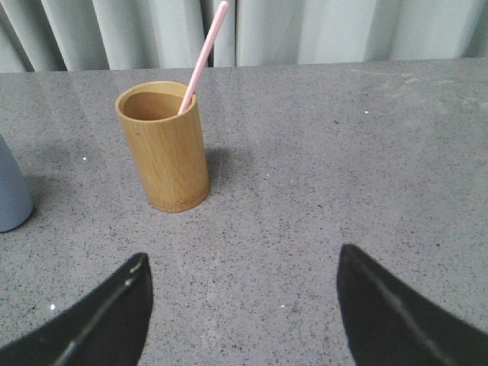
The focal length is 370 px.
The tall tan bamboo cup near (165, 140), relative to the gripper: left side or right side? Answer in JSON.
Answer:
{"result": "left"}
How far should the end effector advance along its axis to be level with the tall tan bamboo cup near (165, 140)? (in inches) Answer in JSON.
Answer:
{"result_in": 10.1}
